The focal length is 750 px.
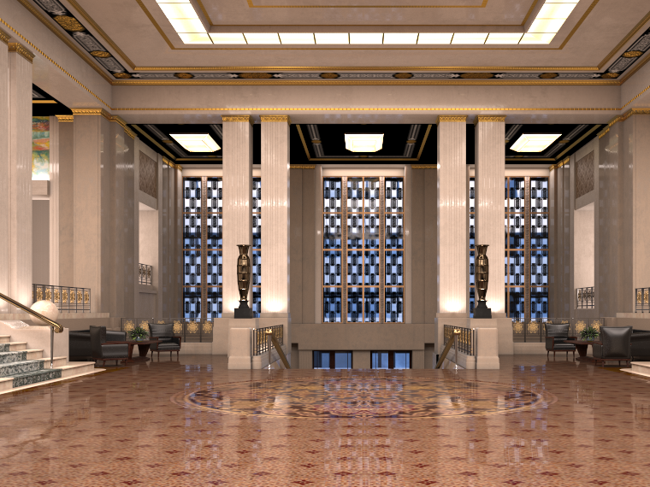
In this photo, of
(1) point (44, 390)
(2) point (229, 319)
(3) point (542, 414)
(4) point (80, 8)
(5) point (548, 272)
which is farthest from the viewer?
(5) point (548, 272)

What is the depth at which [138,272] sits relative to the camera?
75.5 ft

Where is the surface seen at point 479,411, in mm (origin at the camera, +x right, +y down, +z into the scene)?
(1759, 1912, 8388)

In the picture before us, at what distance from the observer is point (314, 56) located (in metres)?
18.8

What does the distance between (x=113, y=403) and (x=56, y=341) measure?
5.30 metres

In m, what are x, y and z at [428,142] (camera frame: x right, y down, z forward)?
(3.21, -3.10, 23.47)

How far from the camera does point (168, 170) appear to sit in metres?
26.7

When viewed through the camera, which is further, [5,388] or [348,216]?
[348,216]

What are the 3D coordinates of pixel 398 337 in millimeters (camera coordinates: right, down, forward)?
(2593, 3312, 26148)

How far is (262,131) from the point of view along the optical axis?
2053cm

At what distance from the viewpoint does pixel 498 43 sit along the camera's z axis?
1765cm

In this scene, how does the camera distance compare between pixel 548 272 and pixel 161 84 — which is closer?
pixel 161 84

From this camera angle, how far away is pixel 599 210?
21857 mm

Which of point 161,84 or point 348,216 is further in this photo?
point 348,216

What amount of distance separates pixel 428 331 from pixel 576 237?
588 centimetres

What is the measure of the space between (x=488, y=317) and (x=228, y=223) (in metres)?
7.28

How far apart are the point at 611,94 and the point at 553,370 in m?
9.22

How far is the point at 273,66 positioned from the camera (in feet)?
64.1

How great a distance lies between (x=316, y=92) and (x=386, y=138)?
4119 mm

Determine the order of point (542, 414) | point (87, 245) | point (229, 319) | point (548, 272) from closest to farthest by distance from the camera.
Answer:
point (542, 414) < point (229, 319) < point (87, 245) < point (548, 272)

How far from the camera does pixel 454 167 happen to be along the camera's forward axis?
2019 centimetres

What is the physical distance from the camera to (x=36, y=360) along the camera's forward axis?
41.9ft

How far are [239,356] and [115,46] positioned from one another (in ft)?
27.1
